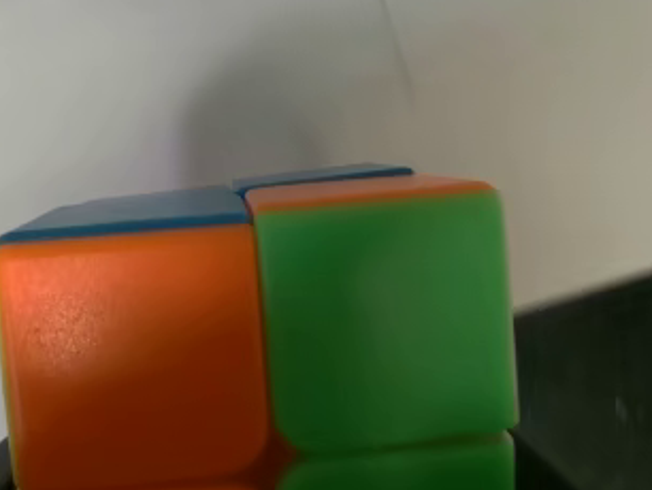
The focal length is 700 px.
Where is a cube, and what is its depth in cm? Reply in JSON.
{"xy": [382, 243], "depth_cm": 7.7}
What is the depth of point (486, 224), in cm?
7.7
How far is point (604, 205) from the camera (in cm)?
16.4
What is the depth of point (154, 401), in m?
0.076
